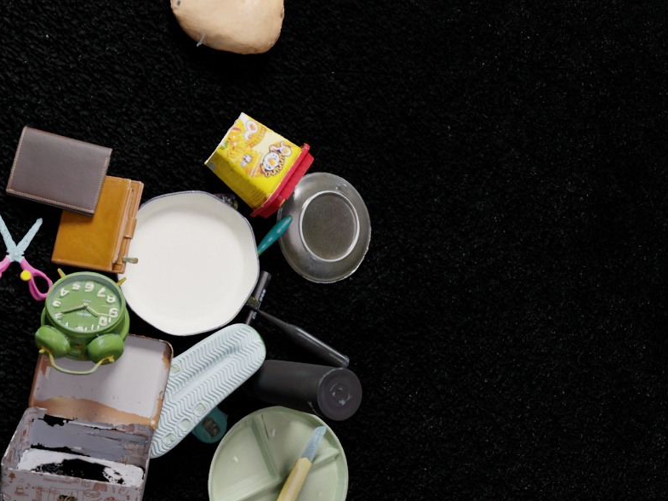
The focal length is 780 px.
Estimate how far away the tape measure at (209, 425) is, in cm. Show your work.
Edges: (225, 413), (200, 441)
Real size across the line of sight ≈ 5.6 cm
Apparent size = sqrt((225 - 200)^2 + (441 - 413)^2) = 38 px
Depth = focal length * real size / apparent size = 780 * 5.6 / 38 = 114.9 cm
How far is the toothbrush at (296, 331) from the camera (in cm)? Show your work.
Edges: (246, 305), (345, 368)
Real size across the line of sight ≈ 18.4 cm
Apparent size = sqrt((345 - 246)^2 + (368 - 305)^2) = 117 px
Depth = focal length * real size / apparent size = 780 * 18.4 / 117 = 122.7 cm
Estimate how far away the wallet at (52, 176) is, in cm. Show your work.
Edges: (13, 159), (103, 183)
Real size across the line of sight ≈ 12.4 cm
Apparent size = sqrt((103 - 13)^2 + (183 - 159)^2) = 93 px
Depth = focal length * real size / apparent size = 780 * 12.4 / 93 = 104.0 cm
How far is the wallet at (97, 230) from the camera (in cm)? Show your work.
Edges: (108, 175), (86, 269)
Real size across the line of sight ≈ 13.1 cm
Apparent size = sqrt((108 - 86)^2 + (269 - 175)^2) = 97 px
Depth = focal length * real size / apparent size = 780 * 13.1 / 97 = 105.3 cm
